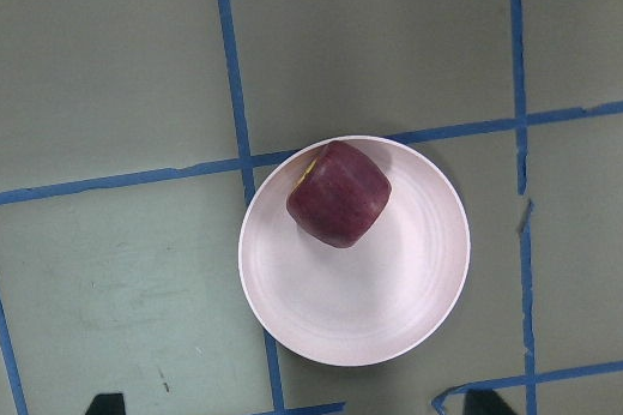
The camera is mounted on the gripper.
camera frame: the location of the apple seen at (340, 193) relative to the plate seen at (362, 296), as left/right, up/down, forward/back distances? (in inches) Use signs: + is right and down and forward. Format: JSON
Answer: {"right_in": -1.3, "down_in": -3.1, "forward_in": -3.5}
Is the apple seen at (340, 193) too wide to be grasped by fingers that can open only to 4 inches? Format: JSON
Answer: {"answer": false}
